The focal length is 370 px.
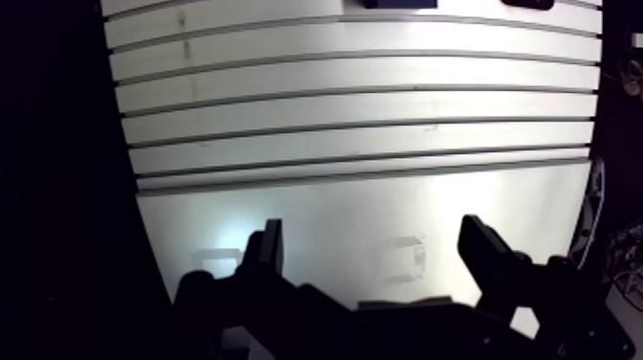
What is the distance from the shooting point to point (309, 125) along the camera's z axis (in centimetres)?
51.6

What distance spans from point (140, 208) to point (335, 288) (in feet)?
1.17

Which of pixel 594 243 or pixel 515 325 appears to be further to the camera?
pixel 594 243

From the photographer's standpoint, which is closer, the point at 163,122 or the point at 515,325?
the point at 163,122

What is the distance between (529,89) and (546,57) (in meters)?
0.06

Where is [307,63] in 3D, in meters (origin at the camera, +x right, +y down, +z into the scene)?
(0.000, -0.161, 0.476)

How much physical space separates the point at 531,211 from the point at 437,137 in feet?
0.80

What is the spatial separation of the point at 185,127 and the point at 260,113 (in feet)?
0.37

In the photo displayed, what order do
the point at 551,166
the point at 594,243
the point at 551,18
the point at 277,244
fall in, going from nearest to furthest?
the point at 277,244
the point at 551,18
the point at 551,166
the point at 594,243

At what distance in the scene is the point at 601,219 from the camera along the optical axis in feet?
5.61

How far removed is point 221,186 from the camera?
1.788 ft

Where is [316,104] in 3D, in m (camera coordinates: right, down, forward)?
(0.012, -0.109, 0.500)

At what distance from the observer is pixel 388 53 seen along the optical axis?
18.74 inches

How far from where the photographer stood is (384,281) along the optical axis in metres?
0.62

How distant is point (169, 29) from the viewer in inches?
17.66

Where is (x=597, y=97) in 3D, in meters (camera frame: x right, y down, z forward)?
(0.561, -0.168, 0.533)

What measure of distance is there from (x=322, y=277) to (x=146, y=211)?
0.32m

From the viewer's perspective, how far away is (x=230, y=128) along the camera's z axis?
20.17 inches

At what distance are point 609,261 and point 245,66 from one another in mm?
2465

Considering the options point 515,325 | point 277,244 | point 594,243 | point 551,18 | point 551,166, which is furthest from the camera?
point 594,243

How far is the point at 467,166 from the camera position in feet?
1.78

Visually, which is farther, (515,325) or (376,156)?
(515,325)

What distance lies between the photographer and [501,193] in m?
0.56
